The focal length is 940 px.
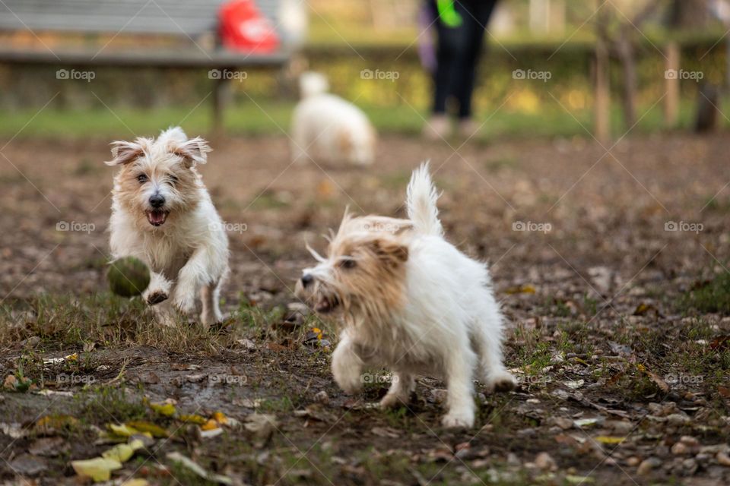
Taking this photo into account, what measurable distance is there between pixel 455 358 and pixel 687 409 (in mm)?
1125

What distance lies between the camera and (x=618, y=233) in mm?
8406

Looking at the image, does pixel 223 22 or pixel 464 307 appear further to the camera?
pixel 223 22

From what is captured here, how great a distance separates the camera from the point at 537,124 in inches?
722

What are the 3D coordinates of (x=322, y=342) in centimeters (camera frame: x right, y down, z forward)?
(-23, 54, 514)

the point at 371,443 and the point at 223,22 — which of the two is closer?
the point at 371,443

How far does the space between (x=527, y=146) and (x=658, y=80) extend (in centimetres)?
807

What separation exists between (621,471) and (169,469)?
5.57 feet

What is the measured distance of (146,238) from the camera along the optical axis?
5.35 meters

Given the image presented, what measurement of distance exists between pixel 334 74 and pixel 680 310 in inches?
722

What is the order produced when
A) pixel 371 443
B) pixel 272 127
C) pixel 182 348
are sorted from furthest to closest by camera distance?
pixel 272 127 → pixel 182 348 → pixel 371 443

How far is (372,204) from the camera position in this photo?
9938 mm

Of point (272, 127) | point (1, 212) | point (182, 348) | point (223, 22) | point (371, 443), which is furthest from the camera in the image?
point (272, 127)

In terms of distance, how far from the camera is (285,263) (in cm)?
769

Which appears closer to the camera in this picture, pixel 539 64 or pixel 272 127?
pixel 272 127

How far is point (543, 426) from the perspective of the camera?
402cm

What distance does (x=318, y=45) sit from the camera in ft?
78.7

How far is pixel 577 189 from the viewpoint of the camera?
1095 cm

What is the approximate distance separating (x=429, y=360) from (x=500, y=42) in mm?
20798

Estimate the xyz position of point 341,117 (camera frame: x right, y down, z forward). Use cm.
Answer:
(-35, -183, 1370)

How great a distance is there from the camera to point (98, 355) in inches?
185

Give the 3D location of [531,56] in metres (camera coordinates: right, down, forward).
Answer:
(3.99, -4.48, 22.62)

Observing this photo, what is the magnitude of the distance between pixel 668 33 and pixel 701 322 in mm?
22165
